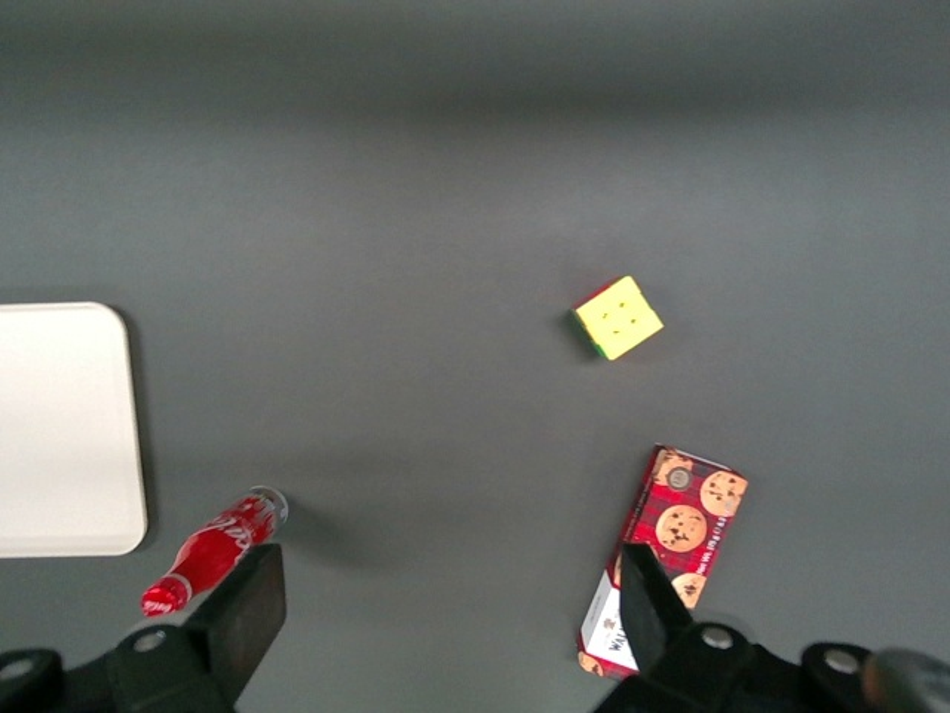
Measured from the fingertips, the bottle is 444mm away.
